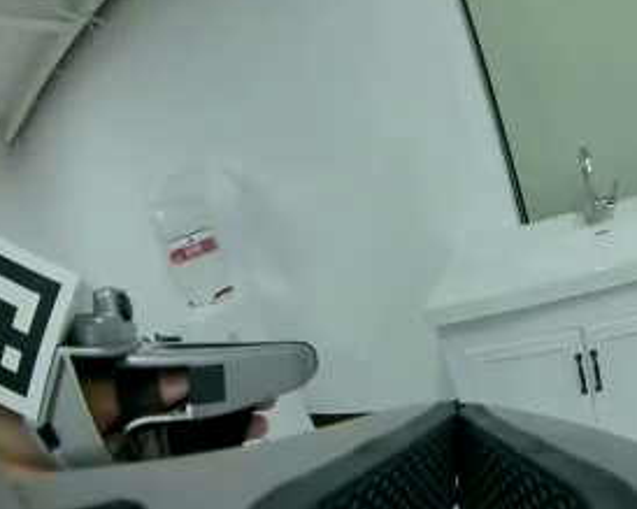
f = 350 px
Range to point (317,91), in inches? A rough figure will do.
54
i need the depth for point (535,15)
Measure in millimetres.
955
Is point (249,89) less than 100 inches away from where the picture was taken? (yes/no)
yes
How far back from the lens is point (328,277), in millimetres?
1547
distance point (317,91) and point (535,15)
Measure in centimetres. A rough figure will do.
91
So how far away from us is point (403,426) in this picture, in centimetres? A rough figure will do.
9
